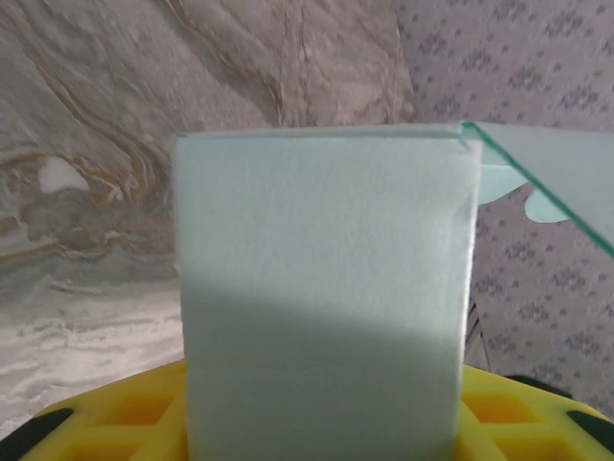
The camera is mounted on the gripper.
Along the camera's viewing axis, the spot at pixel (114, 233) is 20.1 centimetres out.
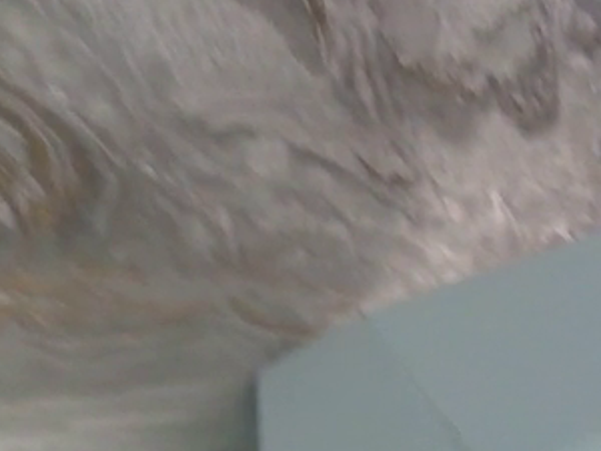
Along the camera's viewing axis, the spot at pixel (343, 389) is 19.9 centimetres out.
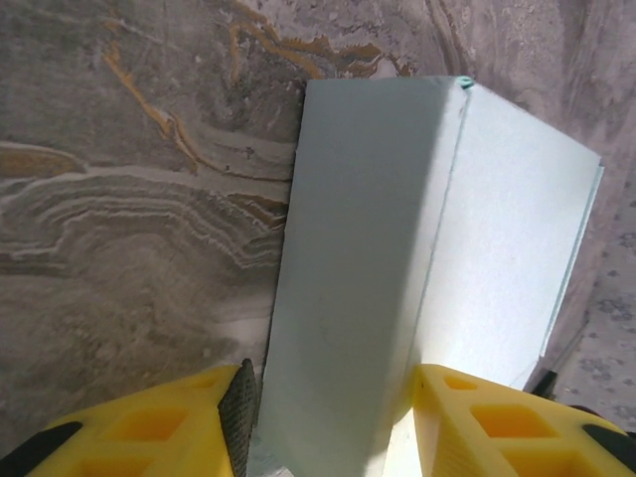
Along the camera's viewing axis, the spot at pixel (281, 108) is 9.4 centimetres out.
